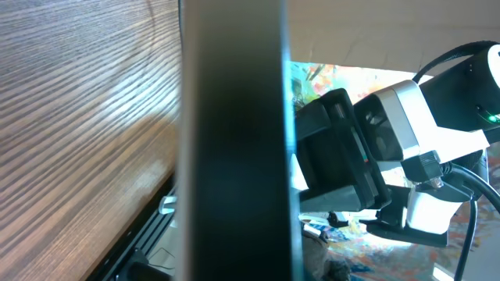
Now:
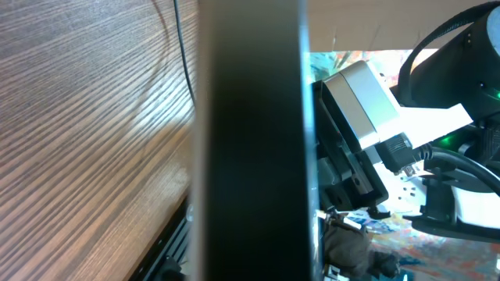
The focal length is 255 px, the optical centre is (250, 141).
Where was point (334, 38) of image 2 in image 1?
[311, 51]
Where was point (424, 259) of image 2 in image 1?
[373, 267]
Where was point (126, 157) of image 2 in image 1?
[104, 140]
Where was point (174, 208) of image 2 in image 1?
[146, 199]
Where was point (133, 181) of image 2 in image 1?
[108, 167]
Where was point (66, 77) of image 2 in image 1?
[51, 48]
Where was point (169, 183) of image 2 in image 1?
[144, 174]
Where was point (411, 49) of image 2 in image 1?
[379, 69]
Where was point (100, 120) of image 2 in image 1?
[82, 99]
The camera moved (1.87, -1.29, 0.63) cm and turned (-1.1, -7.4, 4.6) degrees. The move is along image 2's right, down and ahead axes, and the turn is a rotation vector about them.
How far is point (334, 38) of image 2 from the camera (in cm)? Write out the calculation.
Same point in image 1: (311, 51)
Lens distortion: small
Corrected for the turn = (311, 51) rotated by (1.1, 7.4, -4.6) degrees = (340, 36)
Parallax in x = 340 - 334 = 6 px, too small to triangulate
Depth ~ 80.6 cm
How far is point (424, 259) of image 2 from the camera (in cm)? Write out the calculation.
Same point in image 1: (373, 267)
Lens distortion: small
Corrected for the turn = (373, 267) rotated by (1.1, 7.4, -4.6) degrees = (426, 258)
Parallax in x = 426 - 424 = 2 px, too small to triangulate
Depth ~ 316.1 cm
